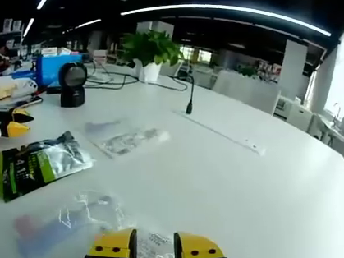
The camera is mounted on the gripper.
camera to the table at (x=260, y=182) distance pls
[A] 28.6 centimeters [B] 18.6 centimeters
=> A
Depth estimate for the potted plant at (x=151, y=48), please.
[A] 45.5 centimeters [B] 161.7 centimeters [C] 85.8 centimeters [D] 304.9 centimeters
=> C
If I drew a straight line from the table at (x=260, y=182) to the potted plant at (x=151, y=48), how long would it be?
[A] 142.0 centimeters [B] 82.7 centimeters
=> B
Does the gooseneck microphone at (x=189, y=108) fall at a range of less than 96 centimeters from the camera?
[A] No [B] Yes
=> B
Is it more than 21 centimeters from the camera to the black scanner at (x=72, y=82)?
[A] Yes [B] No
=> A
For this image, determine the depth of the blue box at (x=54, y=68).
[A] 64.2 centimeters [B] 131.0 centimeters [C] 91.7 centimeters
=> A
